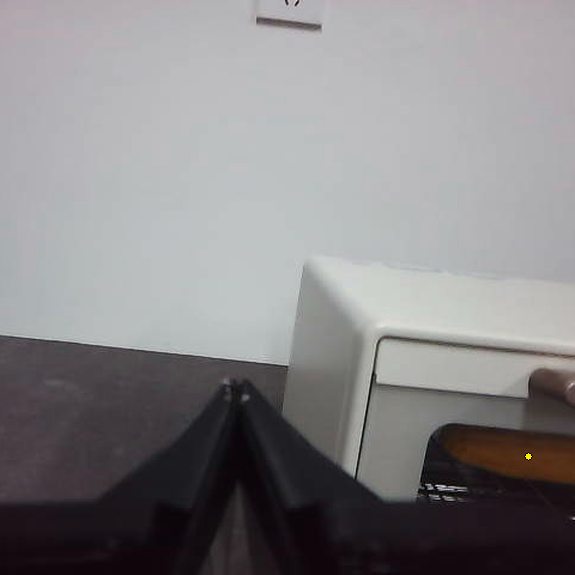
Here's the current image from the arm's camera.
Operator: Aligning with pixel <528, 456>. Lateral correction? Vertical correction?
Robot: 17.1 cm right; 13.5 cm down
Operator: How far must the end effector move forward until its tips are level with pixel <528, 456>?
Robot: 16.3 cm
